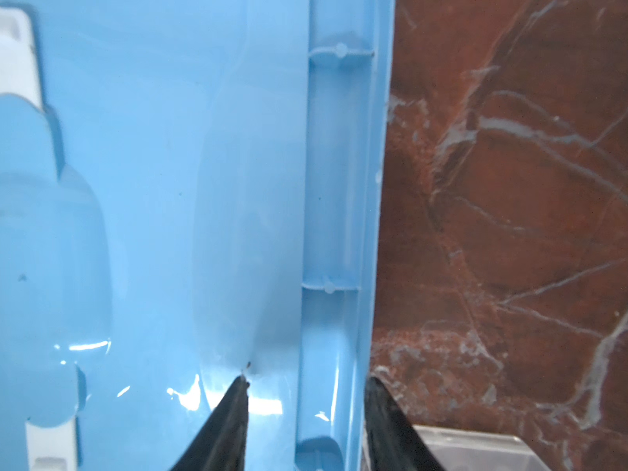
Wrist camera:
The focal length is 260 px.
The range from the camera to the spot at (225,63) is nine centimetres.
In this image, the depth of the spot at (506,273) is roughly eleven centimetres.
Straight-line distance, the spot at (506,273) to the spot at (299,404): ten centimetres.
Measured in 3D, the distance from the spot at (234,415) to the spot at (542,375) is thirteen centimetres.
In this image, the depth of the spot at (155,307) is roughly ten centimetres.
